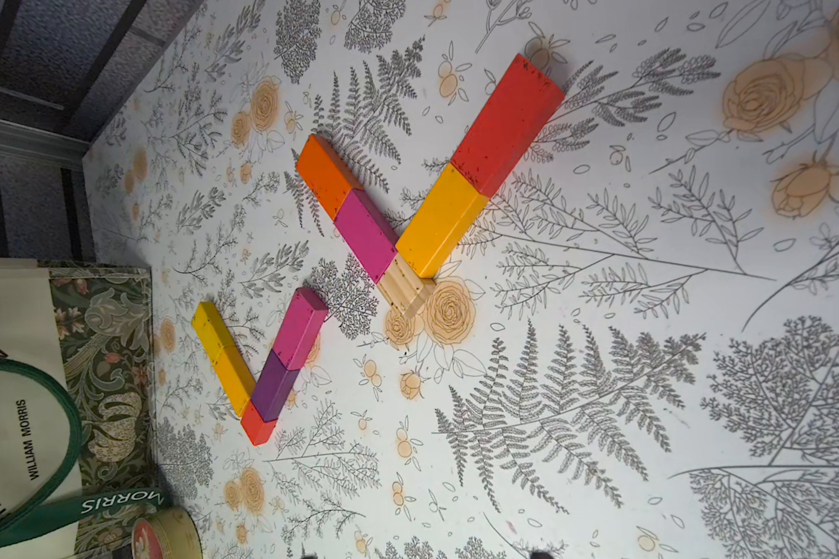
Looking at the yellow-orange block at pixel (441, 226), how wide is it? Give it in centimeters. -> About 3.2 cm
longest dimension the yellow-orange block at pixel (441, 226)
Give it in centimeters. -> About 5.9 cm
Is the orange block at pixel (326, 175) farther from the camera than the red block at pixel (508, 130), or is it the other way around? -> The orange block
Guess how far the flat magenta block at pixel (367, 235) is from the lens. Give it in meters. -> About 0.285 m
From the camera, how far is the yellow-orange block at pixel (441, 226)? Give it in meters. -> About 0.251 m
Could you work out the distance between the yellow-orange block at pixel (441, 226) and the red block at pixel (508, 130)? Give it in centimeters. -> About 6.0 cm
